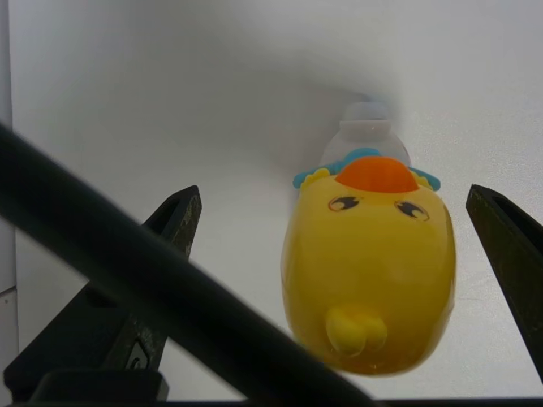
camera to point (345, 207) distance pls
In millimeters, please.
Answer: approximately 90 millimetres
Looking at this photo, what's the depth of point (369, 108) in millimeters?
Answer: approximately 174 millimetres
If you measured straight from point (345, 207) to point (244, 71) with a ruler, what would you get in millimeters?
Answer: approximately 130 millimetres
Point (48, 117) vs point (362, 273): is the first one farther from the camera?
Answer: yes
